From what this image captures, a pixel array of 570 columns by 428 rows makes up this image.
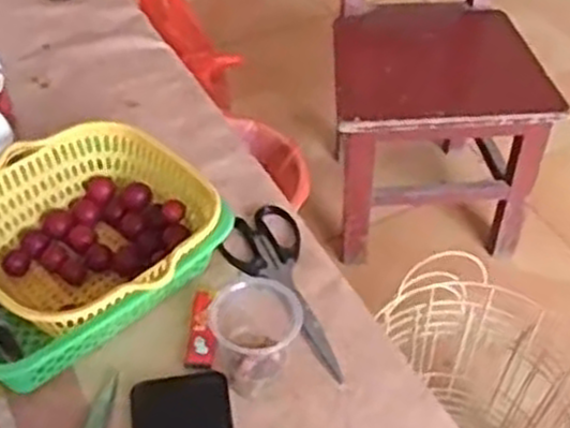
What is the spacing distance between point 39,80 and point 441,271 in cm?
50.6

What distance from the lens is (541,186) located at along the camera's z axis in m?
1.45

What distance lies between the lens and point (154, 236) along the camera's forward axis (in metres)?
0.74

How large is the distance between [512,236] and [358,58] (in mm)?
371

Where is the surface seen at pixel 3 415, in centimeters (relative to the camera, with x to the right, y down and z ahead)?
(-21.8, 15.6, 65.0)

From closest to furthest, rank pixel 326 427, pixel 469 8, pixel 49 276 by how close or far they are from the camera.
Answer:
pixel 326 427 → pixel 49 276 → pixel 469 8

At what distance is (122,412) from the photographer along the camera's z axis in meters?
0.65

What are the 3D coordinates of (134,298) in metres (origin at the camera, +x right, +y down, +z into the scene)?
(-0.118, 0.066, 0.655)

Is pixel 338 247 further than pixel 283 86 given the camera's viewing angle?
No

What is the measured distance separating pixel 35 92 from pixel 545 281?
80.6cm

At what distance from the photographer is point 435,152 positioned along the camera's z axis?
1477mm

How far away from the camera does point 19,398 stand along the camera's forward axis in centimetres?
66.0

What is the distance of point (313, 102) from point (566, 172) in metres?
0.48

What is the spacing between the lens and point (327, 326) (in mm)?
719

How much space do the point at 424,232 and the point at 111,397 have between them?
2.546 feet

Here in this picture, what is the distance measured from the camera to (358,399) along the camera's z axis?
26.17 inches

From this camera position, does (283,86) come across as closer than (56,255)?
No

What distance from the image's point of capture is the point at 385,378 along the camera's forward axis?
2.233 ft

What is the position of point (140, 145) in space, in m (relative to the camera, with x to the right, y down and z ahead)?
(-0.133, -0.063, 0.776)

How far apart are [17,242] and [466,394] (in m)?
0.64

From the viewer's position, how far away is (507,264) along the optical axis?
1.32m

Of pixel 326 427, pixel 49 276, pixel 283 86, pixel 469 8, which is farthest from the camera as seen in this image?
pixel 283 86

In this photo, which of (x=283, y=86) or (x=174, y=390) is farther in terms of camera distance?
(x=283, y=86)
